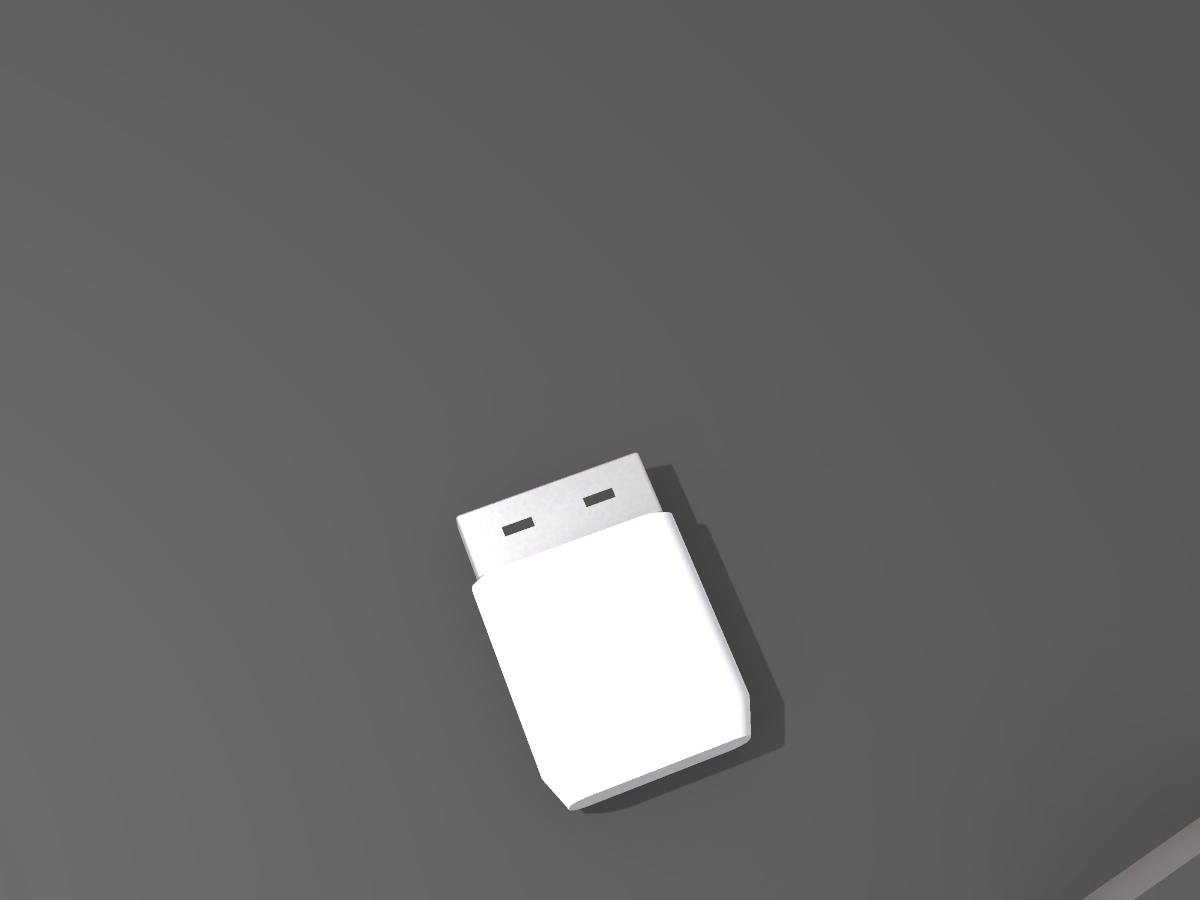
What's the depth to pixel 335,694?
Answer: 25.1cm
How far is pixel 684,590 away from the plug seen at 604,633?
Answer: 1.5cm
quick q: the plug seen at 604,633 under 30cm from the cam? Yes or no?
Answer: yes
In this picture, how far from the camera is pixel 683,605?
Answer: 24.6cm
